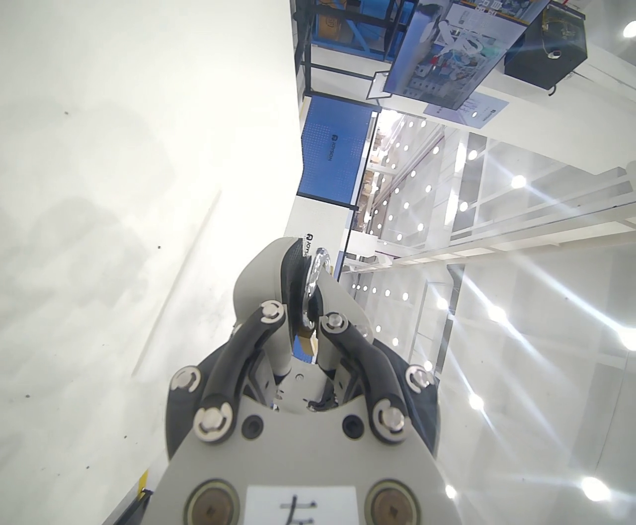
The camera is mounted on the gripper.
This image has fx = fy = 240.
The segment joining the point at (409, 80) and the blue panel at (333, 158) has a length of 121.0 cm.
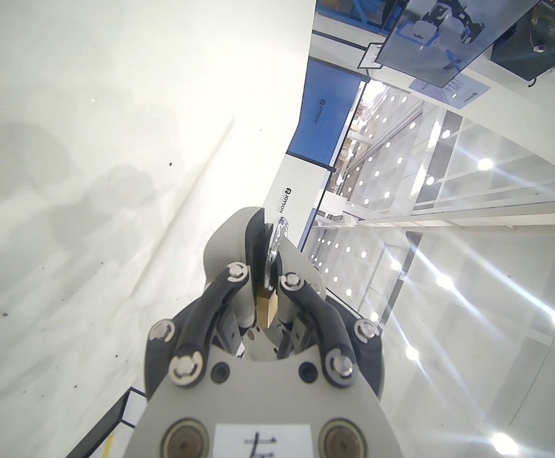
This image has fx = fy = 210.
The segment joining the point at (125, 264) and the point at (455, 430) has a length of 695.7 cm.
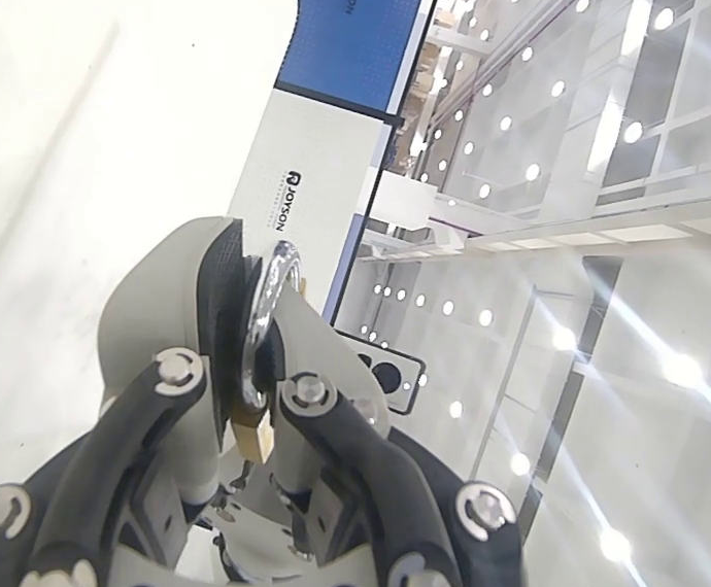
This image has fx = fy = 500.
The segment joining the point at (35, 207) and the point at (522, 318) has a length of 779.2 cm.
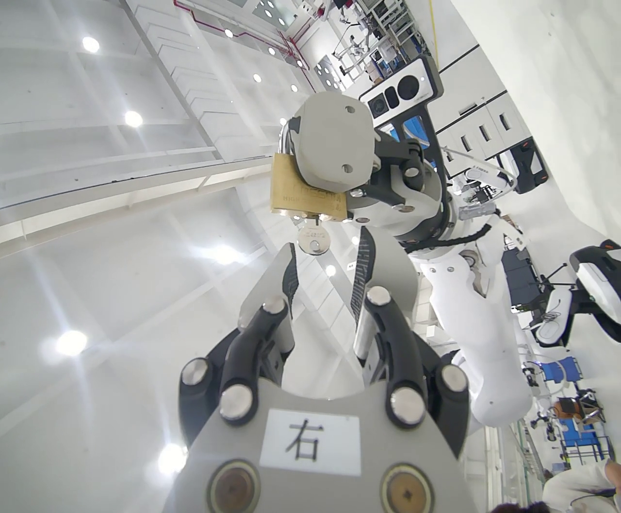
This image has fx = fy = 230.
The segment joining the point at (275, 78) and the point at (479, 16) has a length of 617.7 cm.
